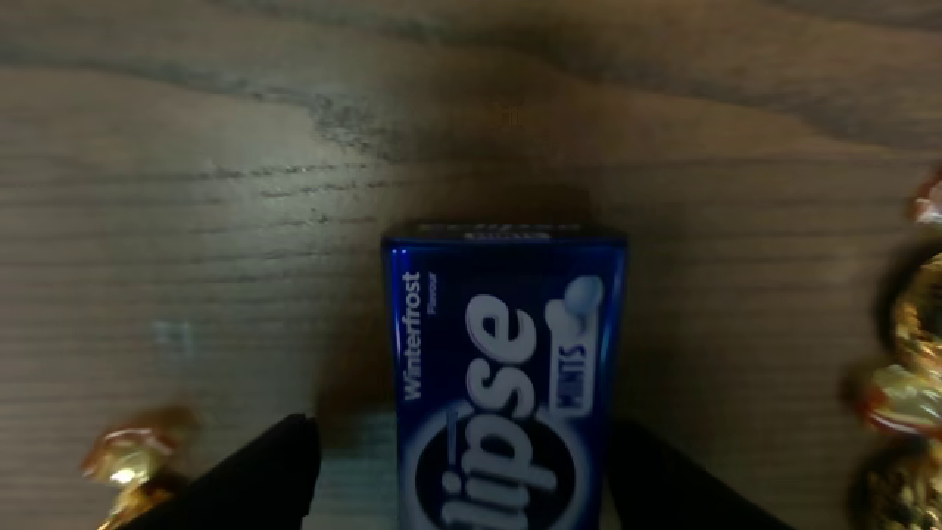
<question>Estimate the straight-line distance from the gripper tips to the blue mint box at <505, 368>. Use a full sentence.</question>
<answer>The blue mint box at <505, 368> is located 2.8 centimetres from the end effector's fingertips.</answer>
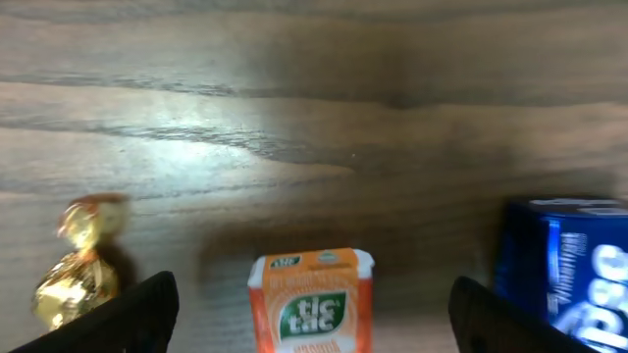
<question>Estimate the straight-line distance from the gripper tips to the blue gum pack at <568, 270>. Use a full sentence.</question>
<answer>The blue gum pack at <568, 270> is located 7.9 centimetres from the end effector's fingertips.</answer>
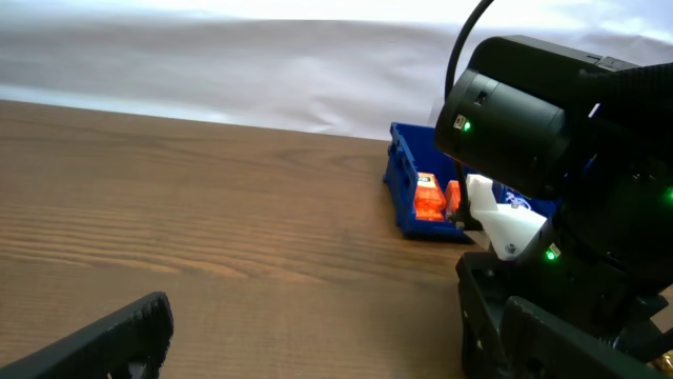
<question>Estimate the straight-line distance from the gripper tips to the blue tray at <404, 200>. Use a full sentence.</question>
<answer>The blue tray at <404, 200> is located 32.7 centimetres from the end effector's fingertips.</answer>
